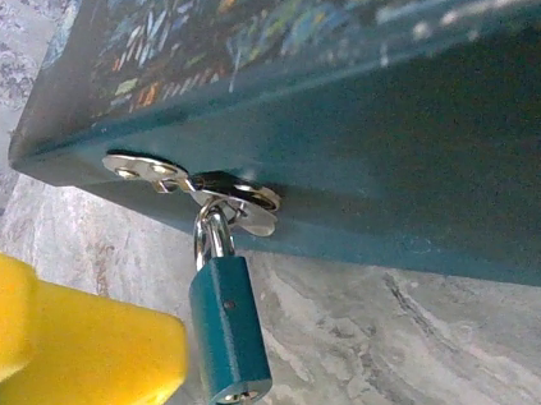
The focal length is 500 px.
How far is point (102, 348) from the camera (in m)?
0.125
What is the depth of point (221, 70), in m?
0.063
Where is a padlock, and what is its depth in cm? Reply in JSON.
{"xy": [237, 376], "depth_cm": 8.5}
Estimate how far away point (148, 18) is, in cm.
9.0
